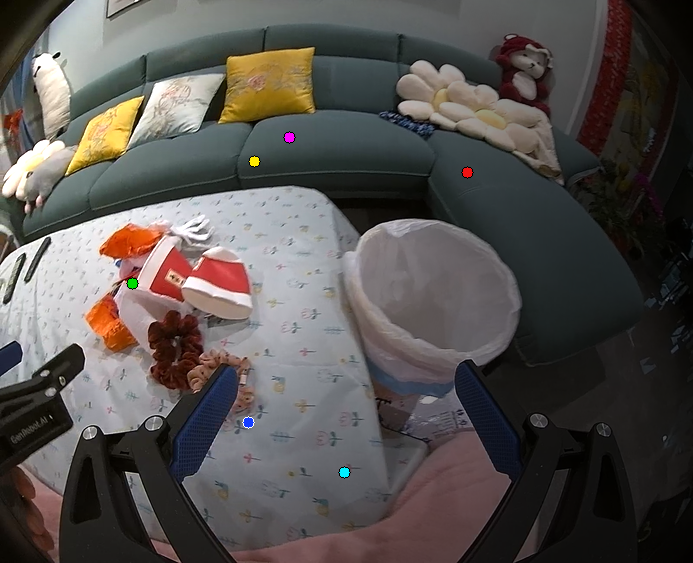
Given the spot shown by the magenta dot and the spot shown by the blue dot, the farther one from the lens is the spot shown by the magenta dot.
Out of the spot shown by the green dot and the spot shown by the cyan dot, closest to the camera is the spot shown by the cyan dot.
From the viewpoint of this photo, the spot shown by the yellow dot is 77.3 cm away.
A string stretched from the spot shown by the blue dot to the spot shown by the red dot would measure 88.2 cm.
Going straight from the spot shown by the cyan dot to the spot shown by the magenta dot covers 95.5 cm.
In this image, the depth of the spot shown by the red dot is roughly 75.5 cm.
